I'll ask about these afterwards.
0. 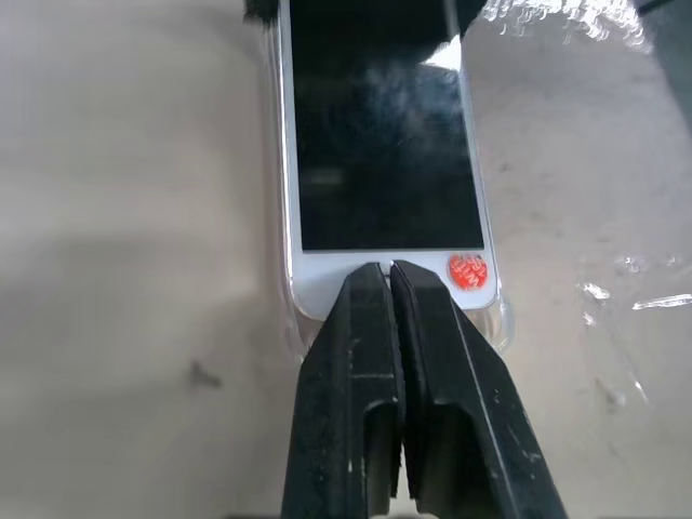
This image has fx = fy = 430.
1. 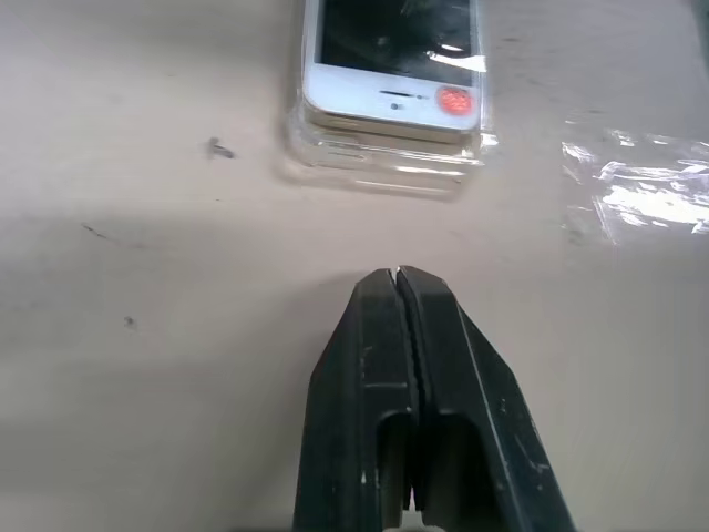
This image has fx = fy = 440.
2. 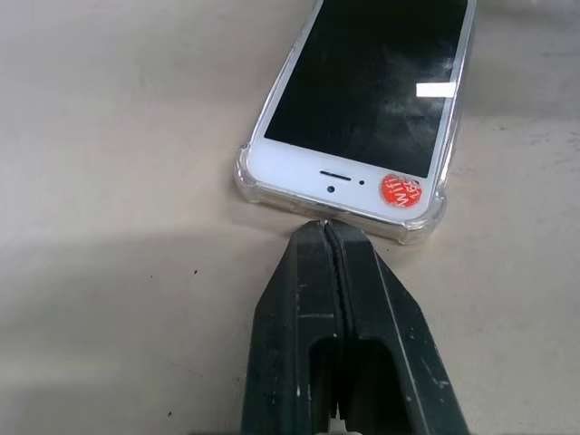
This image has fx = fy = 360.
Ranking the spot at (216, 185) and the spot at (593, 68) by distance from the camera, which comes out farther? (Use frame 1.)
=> the spot at (593, 68)
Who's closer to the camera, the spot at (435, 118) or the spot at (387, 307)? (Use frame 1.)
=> the spot at (387, 307)
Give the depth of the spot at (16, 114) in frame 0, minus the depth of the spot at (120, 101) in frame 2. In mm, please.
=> -23 mm
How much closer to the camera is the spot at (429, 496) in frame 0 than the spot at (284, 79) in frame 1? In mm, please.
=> 56 mm
